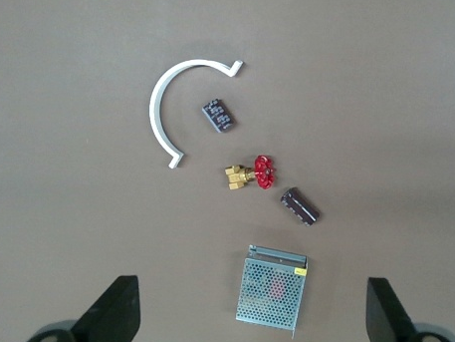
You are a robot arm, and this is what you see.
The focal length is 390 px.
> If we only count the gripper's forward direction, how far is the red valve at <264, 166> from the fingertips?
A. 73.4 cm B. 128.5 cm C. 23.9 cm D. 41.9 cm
D
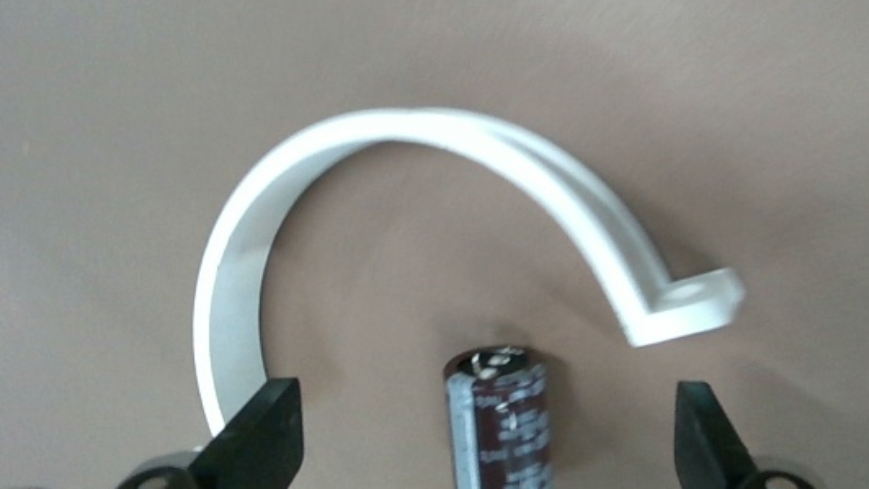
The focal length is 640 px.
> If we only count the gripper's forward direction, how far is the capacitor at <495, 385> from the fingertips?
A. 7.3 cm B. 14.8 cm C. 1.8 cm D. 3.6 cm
C
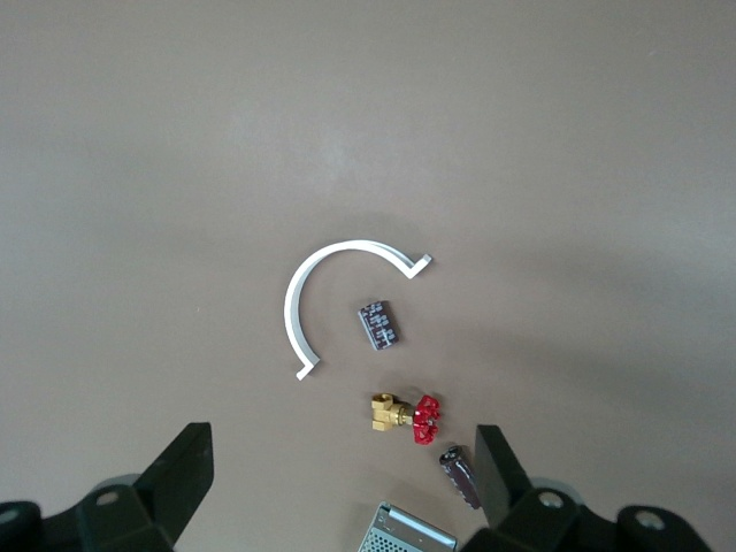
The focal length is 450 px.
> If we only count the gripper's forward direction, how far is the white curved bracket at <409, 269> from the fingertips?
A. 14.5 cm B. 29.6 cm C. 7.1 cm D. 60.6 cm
B
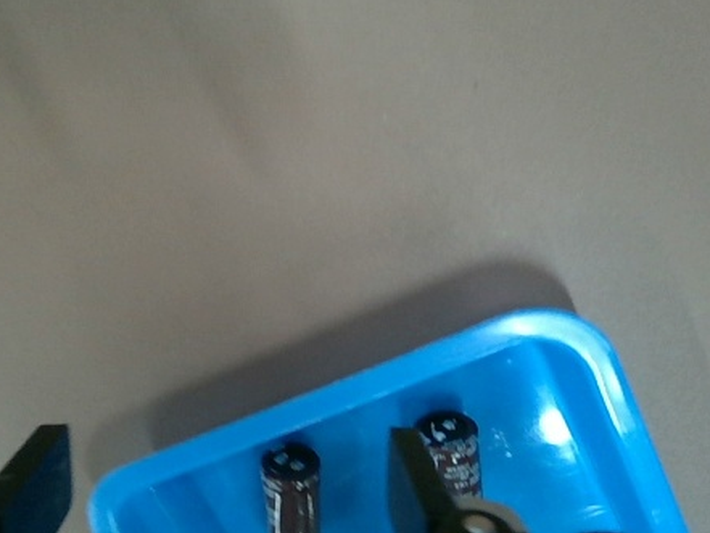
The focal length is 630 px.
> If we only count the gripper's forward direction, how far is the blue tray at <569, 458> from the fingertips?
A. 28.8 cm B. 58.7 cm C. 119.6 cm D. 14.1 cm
D
